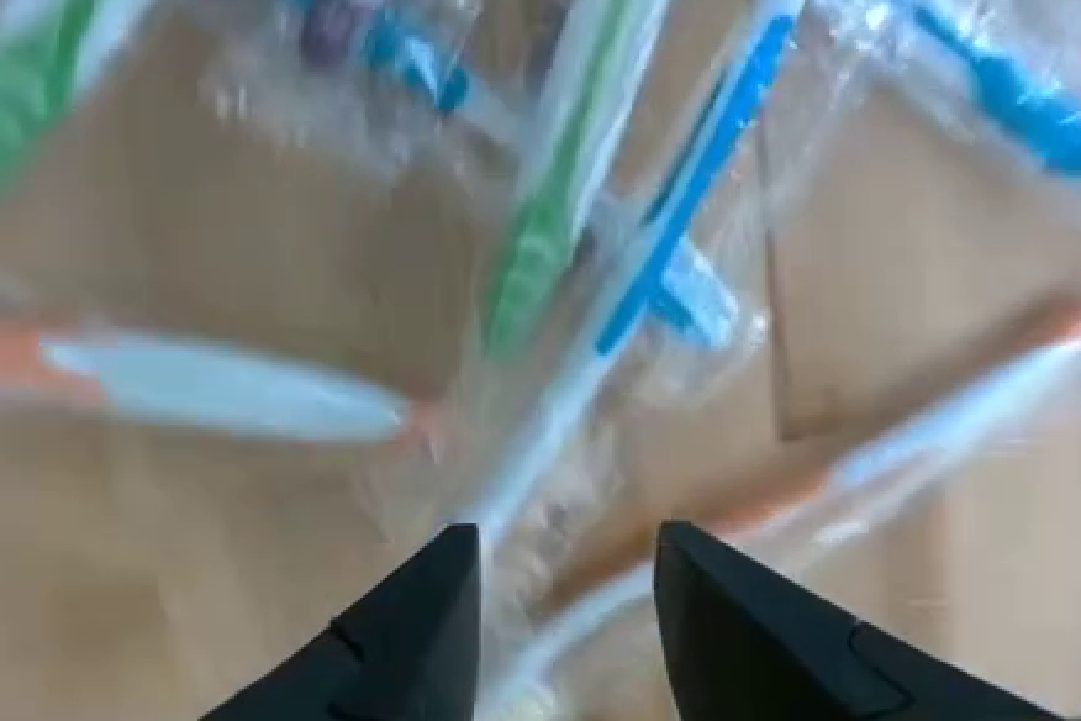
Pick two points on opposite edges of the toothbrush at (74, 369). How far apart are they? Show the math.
True span ≈ 1.4 cm
Endpoints: (70, 406), (80, 328)
Span in the image = √((80 - 70)² + (406 - 328)²) = 79 px
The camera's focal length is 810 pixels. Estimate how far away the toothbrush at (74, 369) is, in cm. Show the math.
Distance = focal length · true span / span in the image = 810 · 1.4 / 79 = 14.4 cm
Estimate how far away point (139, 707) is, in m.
0.153
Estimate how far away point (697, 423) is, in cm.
16.6
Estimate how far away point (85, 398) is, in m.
0.136
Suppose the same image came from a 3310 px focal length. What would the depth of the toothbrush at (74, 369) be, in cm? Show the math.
Distance = focal length · true span / span in the image = 3310 · 1.4 / 79 = 58.7 cm
